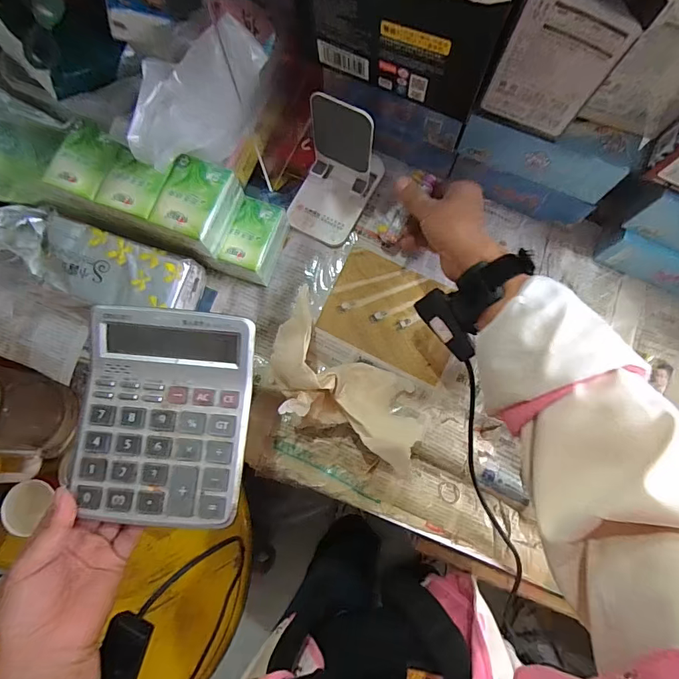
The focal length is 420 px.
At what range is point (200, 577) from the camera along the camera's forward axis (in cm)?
70.9

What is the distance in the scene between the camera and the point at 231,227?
1.392ft

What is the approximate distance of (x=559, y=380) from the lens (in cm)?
28.0

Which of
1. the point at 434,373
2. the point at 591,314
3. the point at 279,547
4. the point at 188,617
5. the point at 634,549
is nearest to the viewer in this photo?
the point at 634,549

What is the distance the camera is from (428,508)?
1.449 feet

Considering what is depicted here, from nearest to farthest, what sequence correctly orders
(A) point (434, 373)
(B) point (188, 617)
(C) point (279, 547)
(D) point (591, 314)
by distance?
(D) point (591, 314)
(A) point (434, 373)
(B) point (188, 617)
(C) point (279, 547)

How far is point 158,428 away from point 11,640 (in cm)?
15.6

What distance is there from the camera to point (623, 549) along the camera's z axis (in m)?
0.249

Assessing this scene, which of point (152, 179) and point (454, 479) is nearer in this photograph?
point (152, 179)

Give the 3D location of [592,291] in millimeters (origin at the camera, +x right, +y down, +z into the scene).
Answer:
(271, -51, 454)

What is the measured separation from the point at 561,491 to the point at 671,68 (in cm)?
31.8

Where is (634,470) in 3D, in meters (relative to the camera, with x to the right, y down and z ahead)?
(0.168, 0.074, 0.241)

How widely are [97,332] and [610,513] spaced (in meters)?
0.381

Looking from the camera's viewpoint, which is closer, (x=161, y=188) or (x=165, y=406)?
(x=165, y=406)

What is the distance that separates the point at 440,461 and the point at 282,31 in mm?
462

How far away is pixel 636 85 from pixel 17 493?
2.957 ft

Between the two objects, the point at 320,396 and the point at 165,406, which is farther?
the point at 320,396

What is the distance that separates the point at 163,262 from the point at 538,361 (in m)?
0.349

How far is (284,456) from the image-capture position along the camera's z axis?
1.495ft

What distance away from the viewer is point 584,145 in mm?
370

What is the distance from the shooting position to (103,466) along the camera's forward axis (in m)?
0.333

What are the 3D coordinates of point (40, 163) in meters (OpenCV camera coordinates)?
(-0.297, -0.175, 0.419)

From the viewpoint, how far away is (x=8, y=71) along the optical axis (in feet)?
1.274
